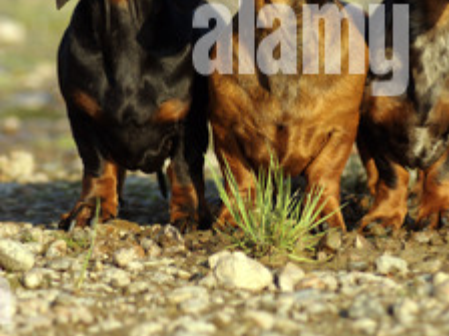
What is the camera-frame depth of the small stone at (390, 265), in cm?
381.6
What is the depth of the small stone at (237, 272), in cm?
366.4
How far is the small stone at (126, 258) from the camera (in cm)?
396.7
